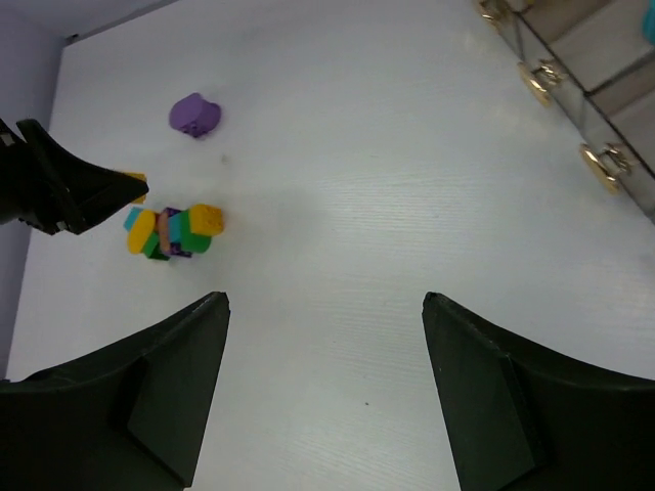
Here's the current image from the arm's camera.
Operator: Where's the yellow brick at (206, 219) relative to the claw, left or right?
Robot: left
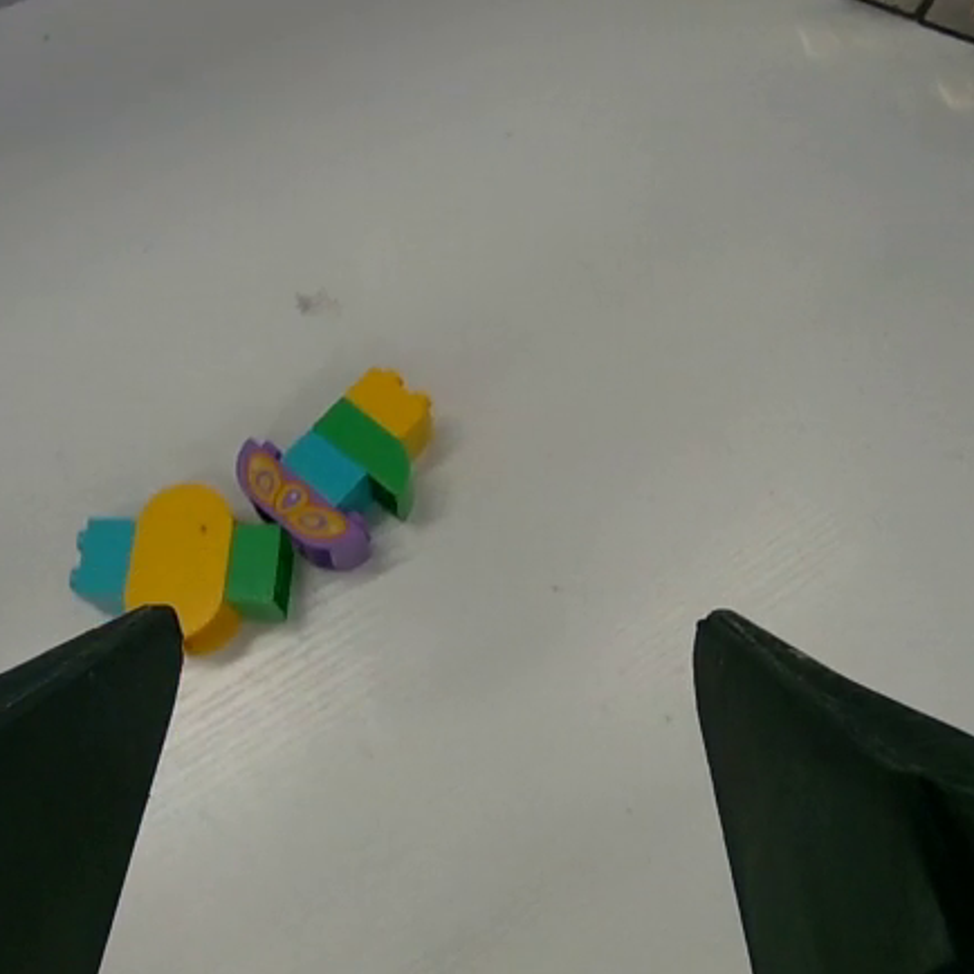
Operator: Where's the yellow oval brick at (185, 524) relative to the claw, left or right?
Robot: left
